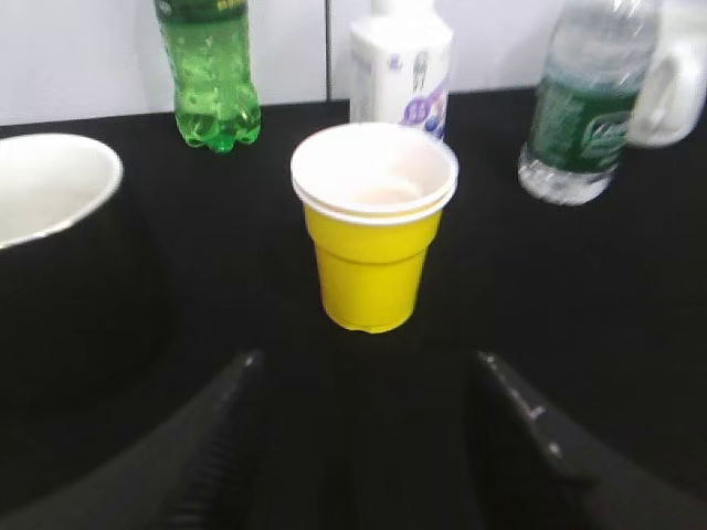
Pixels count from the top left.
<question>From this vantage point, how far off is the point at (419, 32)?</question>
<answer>32.6 centimetres.</answer>
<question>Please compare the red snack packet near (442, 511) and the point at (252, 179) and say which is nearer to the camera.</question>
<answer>I'd need a view that shows the red snack packet, and this one doesn't.</answer>
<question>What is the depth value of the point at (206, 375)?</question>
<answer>Estimated at 23.4 centimetres.</answer>
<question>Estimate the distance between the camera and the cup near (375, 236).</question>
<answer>I'd estimate 20.8 centimetres.</answer>
